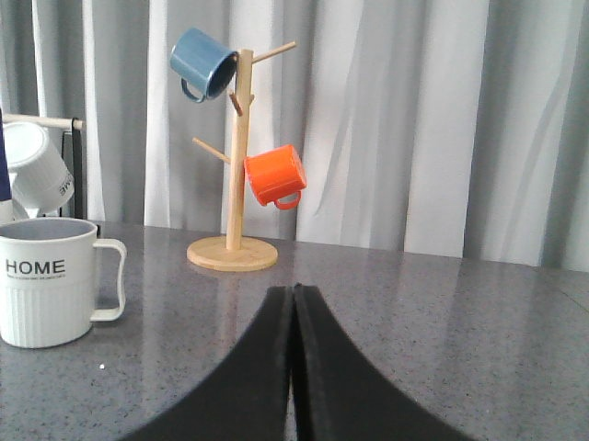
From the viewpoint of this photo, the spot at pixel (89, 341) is 40.9cm away.
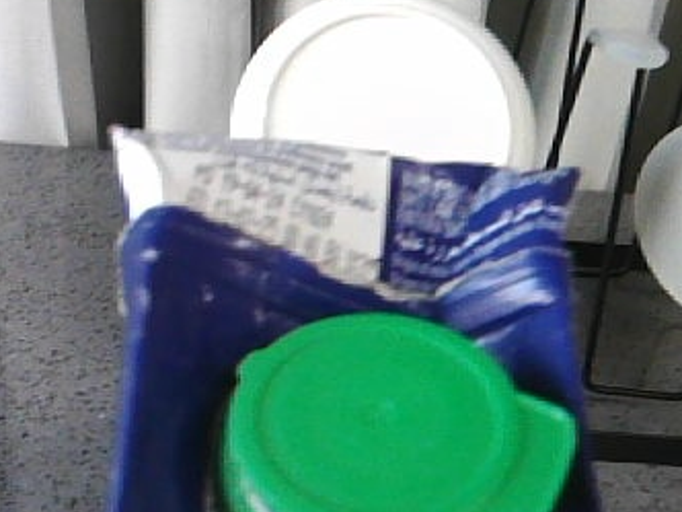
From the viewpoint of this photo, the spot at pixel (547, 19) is 48.6cm away.
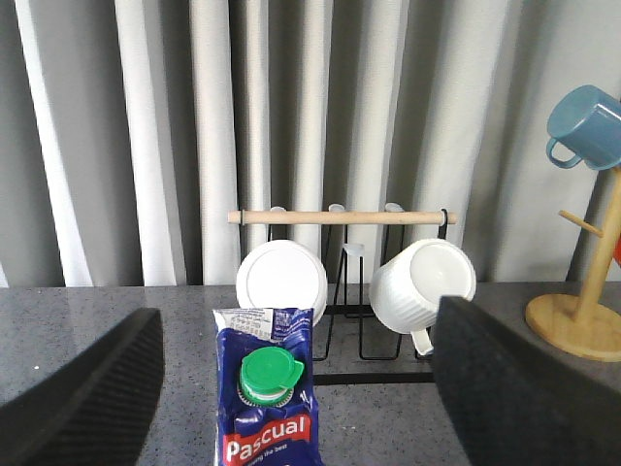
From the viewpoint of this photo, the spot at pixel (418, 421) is 47.6cm away.
